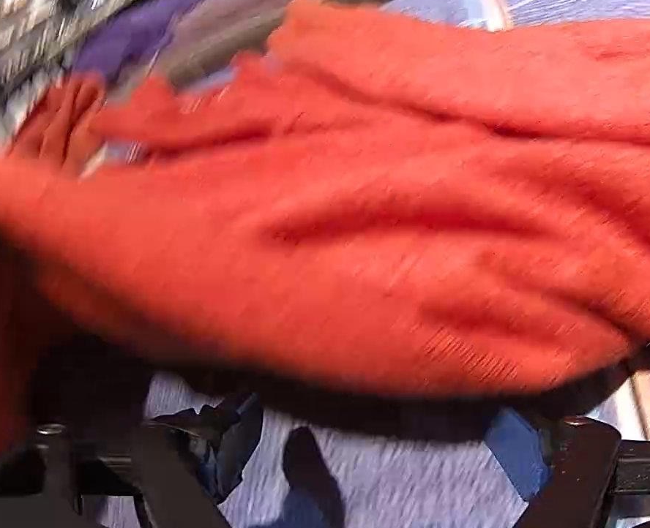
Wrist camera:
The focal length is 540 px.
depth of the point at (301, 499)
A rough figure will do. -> 15 cm
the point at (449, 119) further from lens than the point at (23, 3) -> no
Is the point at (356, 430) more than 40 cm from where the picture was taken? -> no
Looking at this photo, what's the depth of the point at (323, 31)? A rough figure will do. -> 33 cm
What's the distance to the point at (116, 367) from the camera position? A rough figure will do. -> 22 cm
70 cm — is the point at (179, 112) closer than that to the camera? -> yes
